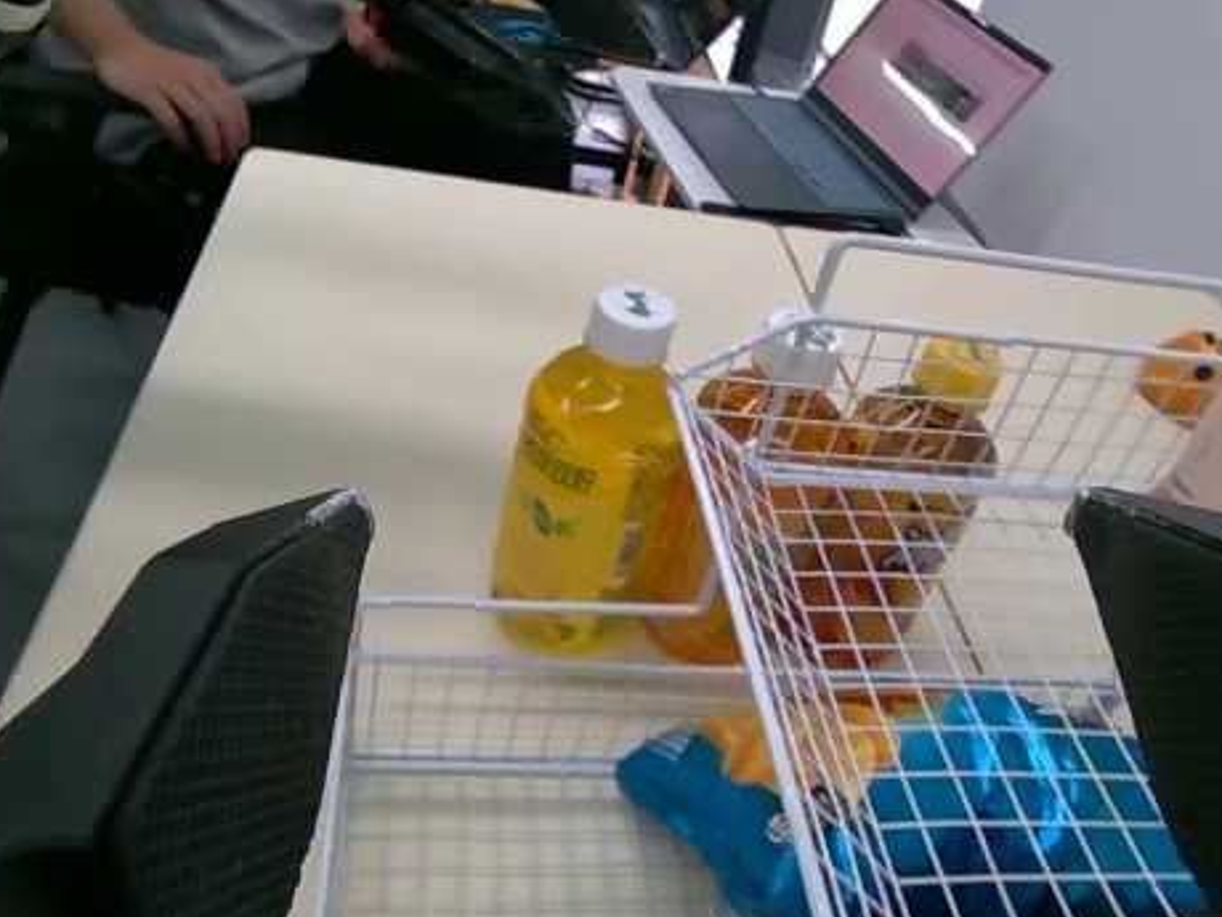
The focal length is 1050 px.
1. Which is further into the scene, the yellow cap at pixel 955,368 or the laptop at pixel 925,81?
laptop
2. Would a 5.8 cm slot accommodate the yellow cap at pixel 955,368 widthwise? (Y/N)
Y
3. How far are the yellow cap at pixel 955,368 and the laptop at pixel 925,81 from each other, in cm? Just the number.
93.5
